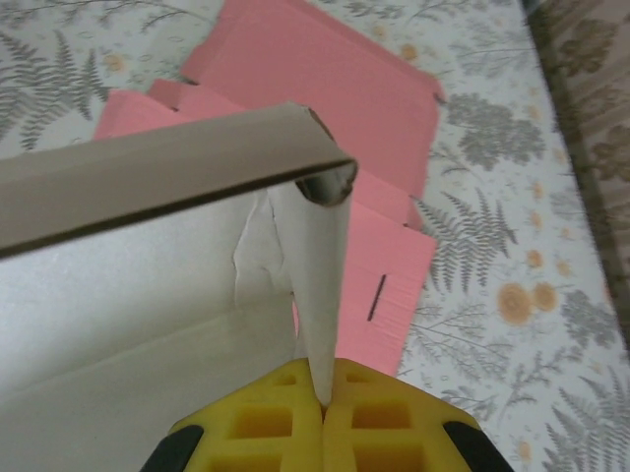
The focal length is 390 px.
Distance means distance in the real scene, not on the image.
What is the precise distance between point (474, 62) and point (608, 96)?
0.564ft

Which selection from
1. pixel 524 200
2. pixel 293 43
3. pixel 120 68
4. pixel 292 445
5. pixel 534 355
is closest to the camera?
pixel 292 445

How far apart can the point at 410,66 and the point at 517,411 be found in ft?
1.152

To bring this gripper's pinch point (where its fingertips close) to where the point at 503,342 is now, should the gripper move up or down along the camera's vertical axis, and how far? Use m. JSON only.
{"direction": "down", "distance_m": 0.066}

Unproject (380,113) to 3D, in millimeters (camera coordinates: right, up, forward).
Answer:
(57, 112, 351)

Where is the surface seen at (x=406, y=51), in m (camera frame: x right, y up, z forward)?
(0.093, 0.194, 0.402)

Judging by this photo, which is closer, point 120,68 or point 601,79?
point 120,68

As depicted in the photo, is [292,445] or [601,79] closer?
[292,445]

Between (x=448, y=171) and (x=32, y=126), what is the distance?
0.354 metres

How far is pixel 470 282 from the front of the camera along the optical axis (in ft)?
1.192

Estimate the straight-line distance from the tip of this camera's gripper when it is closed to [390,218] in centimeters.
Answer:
23.7

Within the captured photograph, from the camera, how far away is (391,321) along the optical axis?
302 mm

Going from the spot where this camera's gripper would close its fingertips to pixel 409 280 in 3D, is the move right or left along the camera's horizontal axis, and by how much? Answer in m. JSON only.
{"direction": "right", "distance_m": 0.072}

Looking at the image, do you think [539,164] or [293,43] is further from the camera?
[539,164]

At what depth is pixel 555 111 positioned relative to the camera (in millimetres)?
507

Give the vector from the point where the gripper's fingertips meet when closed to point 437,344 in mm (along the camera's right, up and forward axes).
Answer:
(104, -61, 245)

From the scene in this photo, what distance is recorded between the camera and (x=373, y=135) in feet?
1.106

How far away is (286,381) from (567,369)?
0.405 meters

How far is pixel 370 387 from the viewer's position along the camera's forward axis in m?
0.075

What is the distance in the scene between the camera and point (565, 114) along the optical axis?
0.501m

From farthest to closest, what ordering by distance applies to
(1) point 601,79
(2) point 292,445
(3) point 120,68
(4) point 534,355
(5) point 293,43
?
1. (1) point 601,79
2. (4) point 534,355
3. (5) point 293,43
4. (3) point 120,68
5. (2) point 292,445

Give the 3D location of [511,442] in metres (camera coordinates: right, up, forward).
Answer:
(0.173, -0.185, 0.341)

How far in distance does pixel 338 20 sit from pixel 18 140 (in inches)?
11.70

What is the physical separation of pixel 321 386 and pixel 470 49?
0.465m

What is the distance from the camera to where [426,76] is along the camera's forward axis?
401 millimetres

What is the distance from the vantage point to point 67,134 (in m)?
0.279

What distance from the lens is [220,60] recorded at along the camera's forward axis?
30.3 cm
